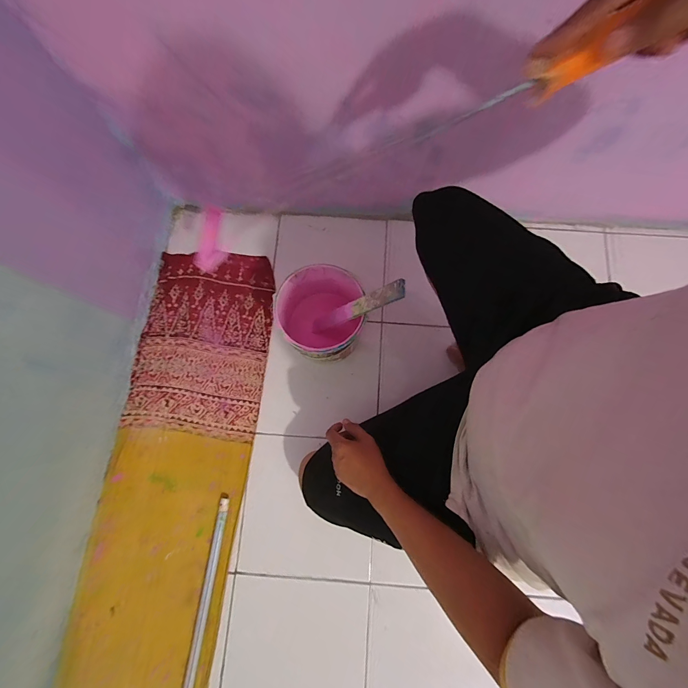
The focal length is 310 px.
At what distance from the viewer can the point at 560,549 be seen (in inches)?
9.15

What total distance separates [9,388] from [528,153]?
1.08m

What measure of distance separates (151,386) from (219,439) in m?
0.22

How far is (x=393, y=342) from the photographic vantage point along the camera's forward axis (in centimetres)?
81.2

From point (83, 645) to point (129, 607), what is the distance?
10.0cm

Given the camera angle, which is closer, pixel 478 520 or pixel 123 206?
pixel 478 520

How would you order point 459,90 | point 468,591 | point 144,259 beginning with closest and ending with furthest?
point 468,591 < point 459,90 < point 144,259

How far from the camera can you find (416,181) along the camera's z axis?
0.77 metres

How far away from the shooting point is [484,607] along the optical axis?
37.3 cm

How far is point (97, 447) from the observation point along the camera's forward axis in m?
0.72

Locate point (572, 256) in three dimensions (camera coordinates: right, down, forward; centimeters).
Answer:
(63.0, -24.2, 86.1)

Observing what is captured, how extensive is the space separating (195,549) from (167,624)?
0.17 metres

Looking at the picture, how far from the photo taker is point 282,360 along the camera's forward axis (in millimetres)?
782

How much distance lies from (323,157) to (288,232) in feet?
0.73

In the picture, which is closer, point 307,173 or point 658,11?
point 658,11

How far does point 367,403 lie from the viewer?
30.63 inches

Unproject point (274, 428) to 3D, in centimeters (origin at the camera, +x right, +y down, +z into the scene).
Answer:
(-17.1, 20.8, 76.5)

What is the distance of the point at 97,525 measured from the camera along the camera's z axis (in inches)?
27.81

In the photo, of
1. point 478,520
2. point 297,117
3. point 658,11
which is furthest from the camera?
point 297,117

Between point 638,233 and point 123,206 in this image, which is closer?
point 123,206

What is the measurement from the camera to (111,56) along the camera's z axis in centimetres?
52.1

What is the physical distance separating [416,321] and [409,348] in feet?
0.24

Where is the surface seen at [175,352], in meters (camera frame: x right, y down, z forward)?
(-0.429, 0.022, 0.799)
